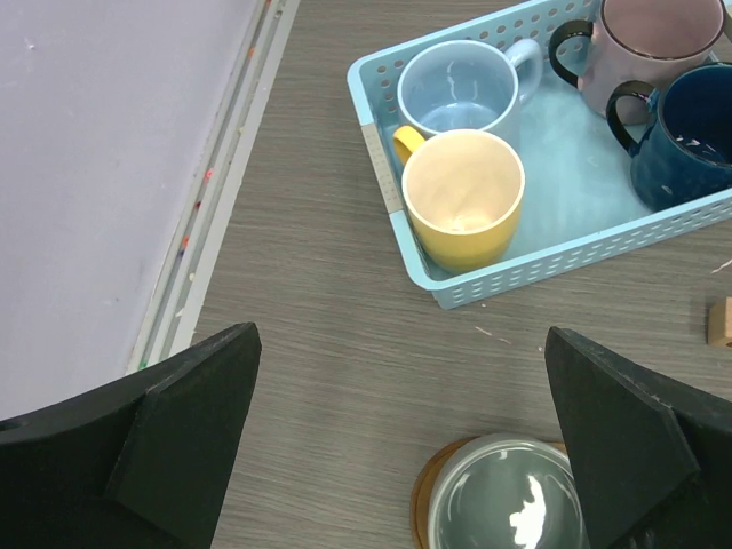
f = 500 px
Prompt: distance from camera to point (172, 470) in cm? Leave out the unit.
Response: 9.9

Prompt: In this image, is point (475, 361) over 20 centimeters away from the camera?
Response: Yes.

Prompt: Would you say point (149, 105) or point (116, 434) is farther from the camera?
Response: point (149, 105)

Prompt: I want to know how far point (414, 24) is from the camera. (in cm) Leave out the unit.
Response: 51.1

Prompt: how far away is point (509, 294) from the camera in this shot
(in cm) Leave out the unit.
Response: 39.2

